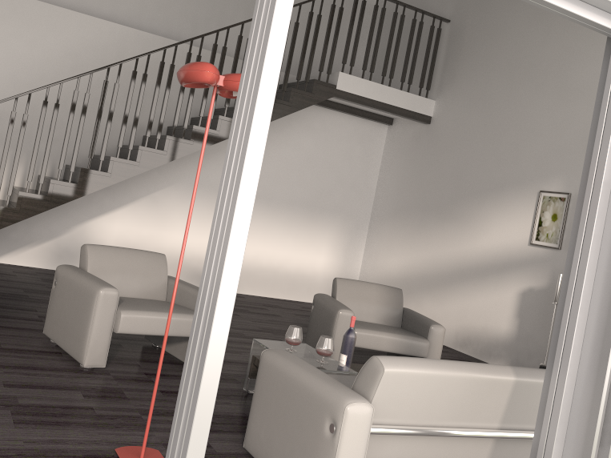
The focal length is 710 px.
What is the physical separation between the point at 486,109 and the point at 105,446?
6.45 metres

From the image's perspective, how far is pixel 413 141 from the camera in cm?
962

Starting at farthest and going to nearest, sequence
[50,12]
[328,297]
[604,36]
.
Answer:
[50,12] → [604,36] → [328,297]

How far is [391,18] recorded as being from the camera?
1059 centimetres

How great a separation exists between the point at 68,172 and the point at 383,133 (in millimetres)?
4482

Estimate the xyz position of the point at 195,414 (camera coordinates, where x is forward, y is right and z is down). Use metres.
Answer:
(2.03, -0.31, 0.52)

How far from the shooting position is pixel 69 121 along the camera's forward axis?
7.24 meters

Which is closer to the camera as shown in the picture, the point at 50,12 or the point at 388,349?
the point at 388,349

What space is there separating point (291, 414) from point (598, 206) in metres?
1.56

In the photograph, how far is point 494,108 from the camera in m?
8.32

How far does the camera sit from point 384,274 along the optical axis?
973cm

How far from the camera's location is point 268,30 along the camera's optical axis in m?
2.02

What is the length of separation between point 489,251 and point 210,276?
21.0 feet

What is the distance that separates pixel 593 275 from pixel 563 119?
4.98 metres

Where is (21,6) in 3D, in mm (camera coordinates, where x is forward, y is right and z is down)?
(7792, -3187, -2498)

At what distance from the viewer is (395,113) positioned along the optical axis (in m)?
9.09

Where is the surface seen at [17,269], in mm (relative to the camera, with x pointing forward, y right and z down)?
(7812, -3176, 444)

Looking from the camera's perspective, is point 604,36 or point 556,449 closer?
point 556,449

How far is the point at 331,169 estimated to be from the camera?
9.86m

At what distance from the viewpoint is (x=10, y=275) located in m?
7.37

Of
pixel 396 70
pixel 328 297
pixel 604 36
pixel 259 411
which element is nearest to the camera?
pixel 259 411

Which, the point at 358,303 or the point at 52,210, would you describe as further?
the point at 52,210

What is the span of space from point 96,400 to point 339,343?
224cm
